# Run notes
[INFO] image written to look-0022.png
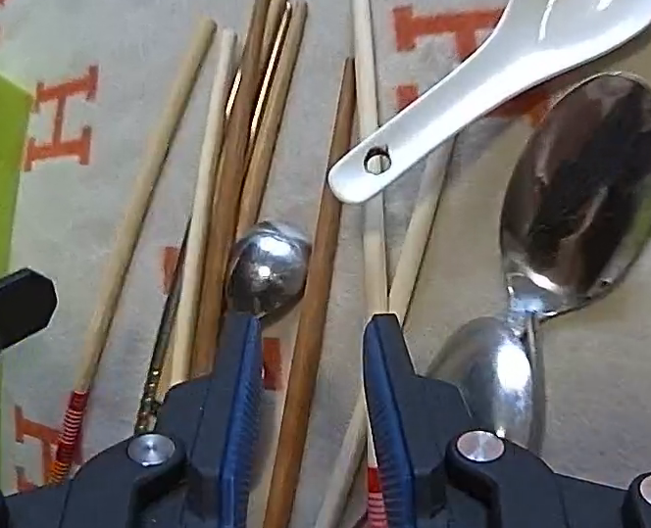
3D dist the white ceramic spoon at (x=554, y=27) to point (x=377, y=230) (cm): 7.9
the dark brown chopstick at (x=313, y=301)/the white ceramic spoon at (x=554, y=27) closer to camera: white ceramic spoon
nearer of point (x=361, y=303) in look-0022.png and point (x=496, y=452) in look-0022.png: point (x=496, y=452) in look-0022.png
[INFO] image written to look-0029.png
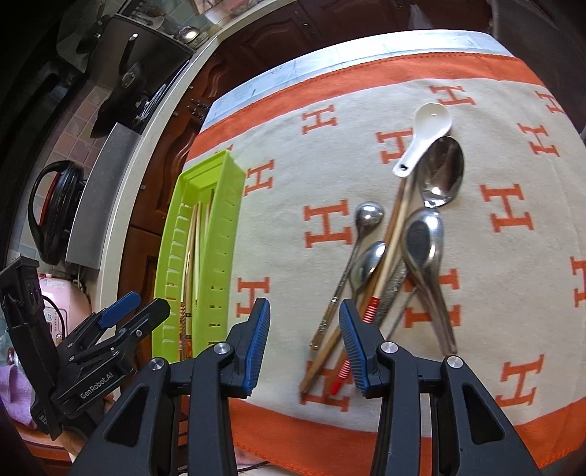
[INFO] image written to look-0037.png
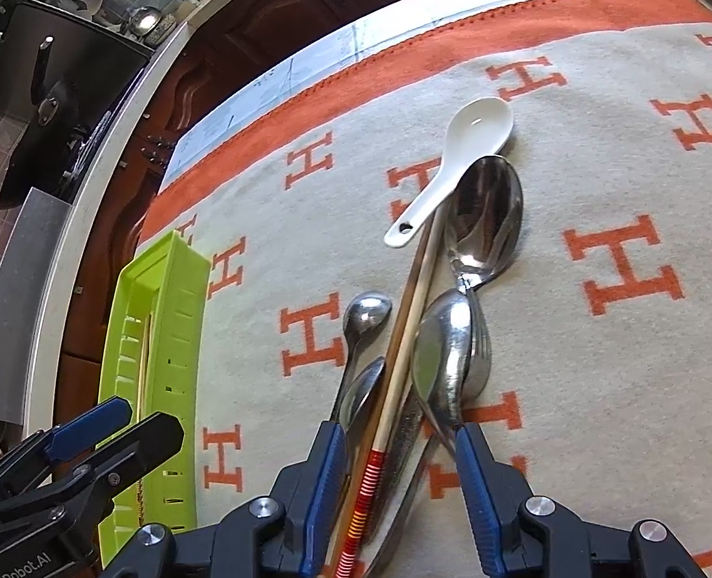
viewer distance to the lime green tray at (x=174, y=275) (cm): 28.5
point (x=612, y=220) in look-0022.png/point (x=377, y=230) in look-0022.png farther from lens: point (x=377, y=230) in look-0022.png
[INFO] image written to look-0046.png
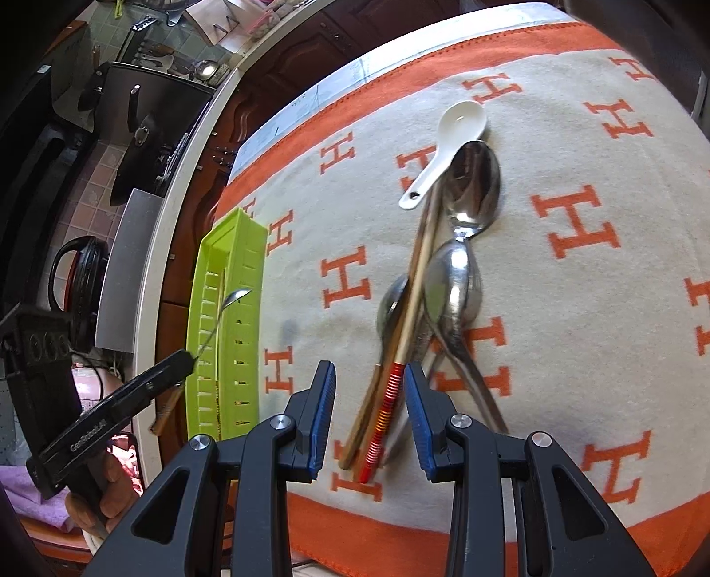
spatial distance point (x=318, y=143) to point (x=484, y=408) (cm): 32.2
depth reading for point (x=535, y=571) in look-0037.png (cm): 5.4
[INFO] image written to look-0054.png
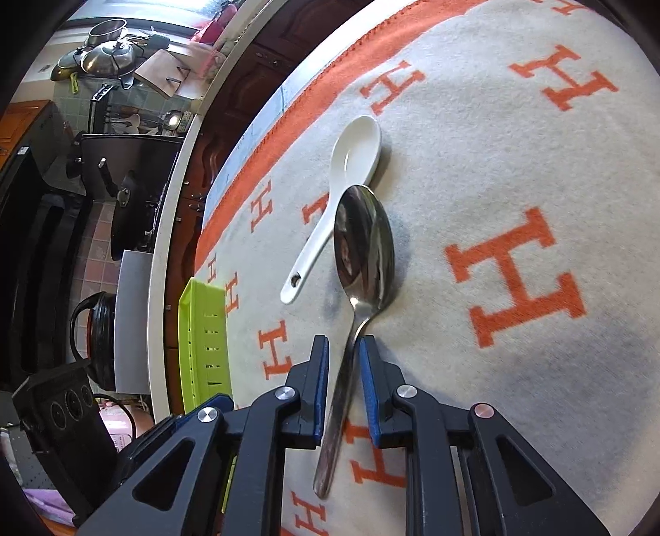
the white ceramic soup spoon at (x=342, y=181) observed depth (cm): 14.8
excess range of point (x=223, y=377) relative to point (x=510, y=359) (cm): 18.5
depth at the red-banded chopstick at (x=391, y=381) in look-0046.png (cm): 16.9
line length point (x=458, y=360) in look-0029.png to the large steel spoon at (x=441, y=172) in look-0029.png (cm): 15.1
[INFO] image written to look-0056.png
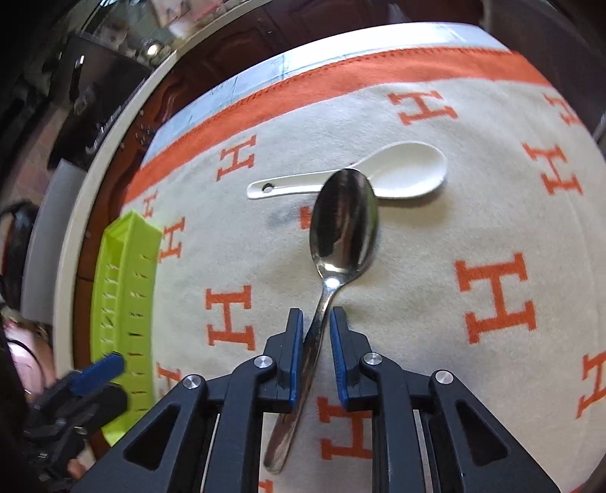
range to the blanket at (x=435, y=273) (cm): 10.9
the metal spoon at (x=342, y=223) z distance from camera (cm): 11.7
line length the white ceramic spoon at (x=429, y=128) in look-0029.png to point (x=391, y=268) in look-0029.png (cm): 14.7
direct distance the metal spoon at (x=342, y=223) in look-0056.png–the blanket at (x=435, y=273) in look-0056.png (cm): 5.5
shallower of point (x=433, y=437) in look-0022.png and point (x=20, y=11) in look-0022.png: point (x=433, y=437) in look-0022.png
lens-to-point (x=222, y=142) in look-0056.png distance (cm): 21.7
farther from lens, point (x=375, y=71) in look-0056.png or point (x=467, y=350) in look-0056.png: point (x=375, y=71) in look-0056.png
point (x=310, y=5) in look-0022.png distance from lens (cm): 19.5
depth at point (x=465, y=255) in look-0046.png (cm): 14.4
